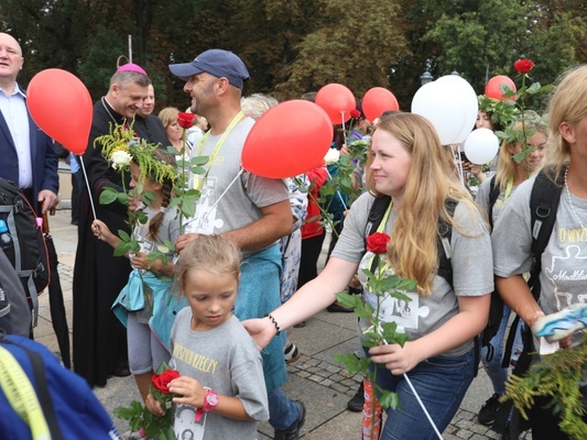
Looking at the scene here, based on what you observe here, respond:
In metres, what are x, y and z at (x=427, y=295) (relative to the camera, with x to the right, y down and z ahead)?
(0.51, 0.28, 2.05)

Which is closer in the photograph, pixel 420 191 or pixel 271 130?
pixel 420 191

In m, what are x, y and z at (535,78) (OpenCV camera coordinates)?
(10.52, -6.15, 23.34)

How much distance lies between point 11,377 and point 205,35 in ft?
89.8

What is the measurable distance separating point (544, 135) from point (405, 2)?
25.3 meters

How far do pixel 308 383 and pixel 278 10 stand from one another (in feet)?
73.5

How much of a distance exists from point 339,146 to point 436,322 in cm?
478

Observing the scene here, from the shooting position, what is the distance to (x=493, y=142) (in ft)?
13.2

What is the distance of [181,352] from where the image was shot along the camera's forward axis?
226 centimetres

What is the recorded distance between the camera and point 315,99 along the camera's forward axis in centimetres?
607

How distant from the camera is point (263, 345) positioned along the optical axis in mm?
2242

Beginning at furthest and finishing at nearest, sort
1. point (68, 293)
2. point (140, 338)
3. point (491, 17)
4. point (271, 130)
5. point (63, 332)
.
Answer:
point (491, 17) > point (68, 293) > point (63, 332) > point (140, 338) > point (271, 130)

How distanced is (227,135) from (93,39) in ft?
69.5

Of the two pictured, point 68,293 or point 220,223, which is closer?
point 220,223

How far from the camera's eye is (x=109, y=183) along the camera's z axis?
3.85 metres

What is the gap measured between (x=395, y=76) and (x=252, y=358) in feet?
87.5

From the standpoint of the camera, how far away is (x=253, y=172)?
2717 millimetres

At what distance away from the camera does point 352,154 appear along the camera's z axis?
15.1 ft

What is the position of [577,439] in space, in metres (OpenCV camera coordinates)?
(0.94, 0.72, 1.77)

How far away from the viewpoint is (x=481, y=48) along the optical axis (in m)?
21.9

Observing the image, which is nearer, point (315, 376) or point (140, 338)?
point (140, 338)

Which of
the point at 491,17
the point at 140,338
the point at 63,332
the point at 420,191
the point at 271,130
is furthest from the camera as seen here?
the point at 491,17

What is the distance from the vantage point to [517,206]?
6.62ft
